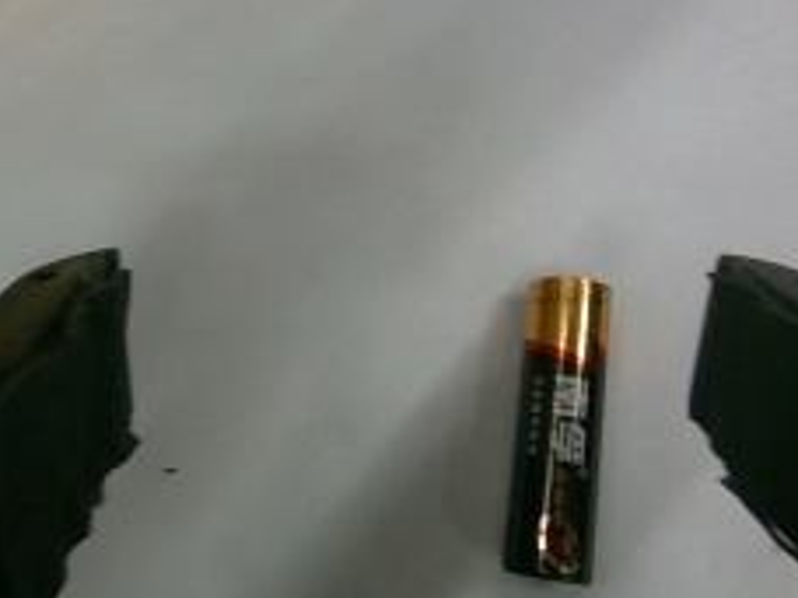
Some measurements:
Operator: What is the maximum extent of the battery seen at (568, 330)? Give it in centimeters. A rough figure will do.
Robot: 5 cm.
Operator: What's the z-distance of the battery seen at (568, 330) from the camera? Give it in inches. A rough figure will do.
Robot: 5 in.
